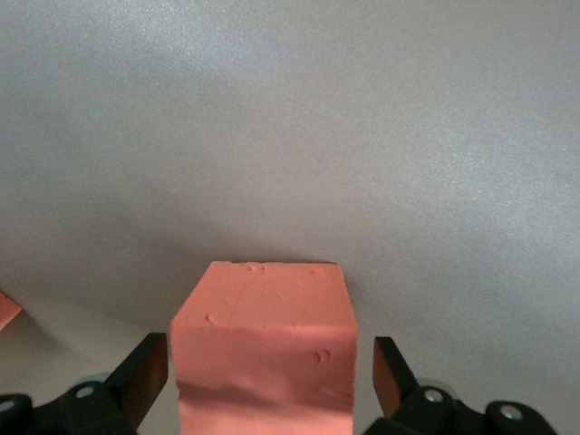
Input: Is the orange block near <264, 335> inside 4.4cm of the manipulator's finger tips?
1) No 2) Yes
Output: 1
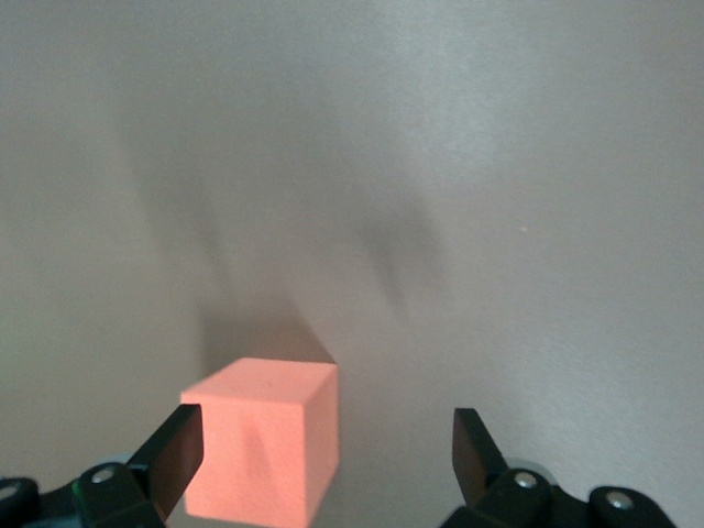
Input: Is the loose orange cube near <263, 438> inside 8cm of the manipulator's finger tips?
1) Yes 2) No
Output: 1
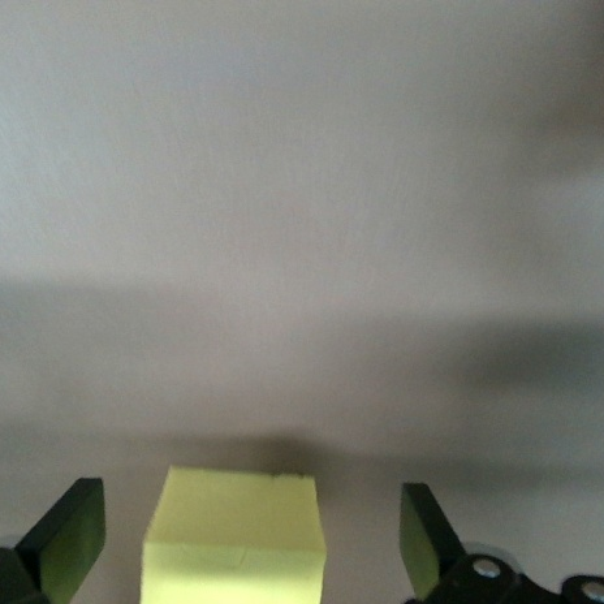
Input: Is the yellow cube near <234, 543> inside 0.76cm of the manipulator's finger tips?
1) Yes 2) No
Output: 2
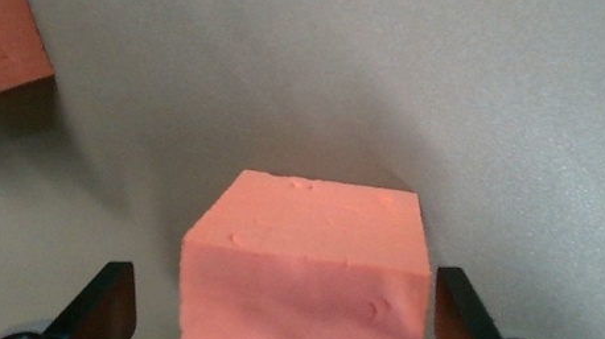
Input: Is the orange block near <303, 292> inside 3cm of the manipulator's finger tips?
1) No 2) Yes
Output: 1
